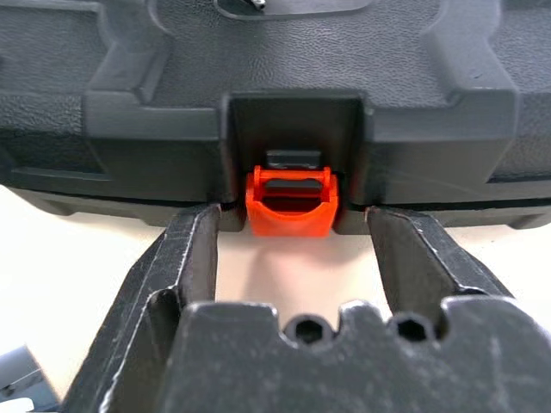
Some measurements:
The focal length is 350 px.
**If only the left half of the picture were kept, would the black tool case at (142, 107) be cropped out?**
no

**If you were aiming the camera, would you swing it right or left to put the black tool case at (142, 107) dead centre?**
left

